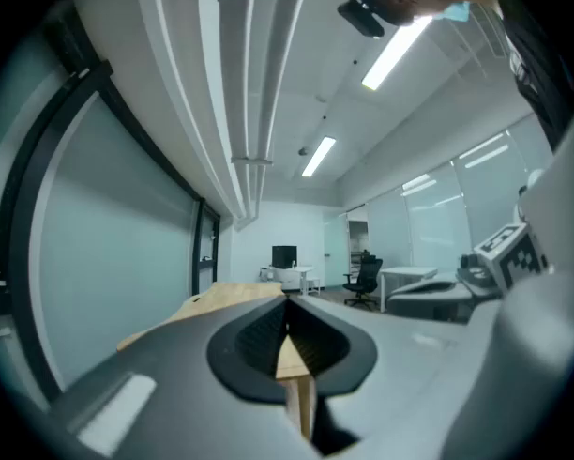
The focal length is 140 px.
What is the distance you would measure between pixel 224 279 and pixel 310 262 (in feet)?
8.083

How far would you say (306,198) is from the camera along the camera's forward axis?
4489 mm

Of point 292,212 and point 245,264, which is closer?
point 245,264

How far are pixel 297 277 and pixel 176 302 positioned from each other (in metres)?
3.059

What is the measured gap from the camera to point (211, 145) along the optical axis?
105.6 cm

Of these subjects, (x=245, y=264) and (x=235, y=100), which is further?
(x=245, y=264)

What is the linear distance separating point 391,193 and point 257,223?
3.538 meters

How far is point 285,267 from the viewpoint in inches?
118.49

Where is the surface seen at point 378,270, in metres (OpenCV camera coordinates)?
(1.934, 0.872, 2.648)

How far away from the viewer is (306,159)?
3.520 m

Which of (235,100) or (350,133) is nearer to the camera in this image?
(235,100)

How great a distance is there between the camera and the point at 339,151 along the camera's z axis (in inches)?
127.12

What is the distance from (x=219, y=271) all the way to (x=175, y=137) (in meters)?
2.401

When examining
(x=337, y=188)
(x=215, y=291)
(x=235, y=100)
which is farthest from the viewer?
(x=337, y=188)

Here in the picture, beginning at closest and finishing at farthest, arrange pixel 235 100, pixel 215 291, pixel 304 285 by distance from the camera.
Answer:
1. pixel 235 100
2. pixel 215 291
3. pixel 304 285

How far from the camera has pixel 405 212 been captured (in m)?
2.448

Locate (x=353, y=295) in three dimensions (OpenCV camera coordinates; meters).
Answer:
(1.715, 1.699, 3.310)

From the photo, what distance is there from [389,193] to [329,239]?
7.150 feet

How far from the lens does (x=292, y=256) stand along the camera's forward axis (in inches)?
124.07

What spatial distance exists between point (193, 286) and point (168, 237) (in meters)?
0.777

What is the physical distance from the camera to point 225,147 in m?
1.224

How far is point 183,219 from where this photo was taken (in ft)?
4.575

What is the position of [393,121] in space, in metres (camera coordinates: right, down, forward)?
(2.235, -2.242, 2.077)
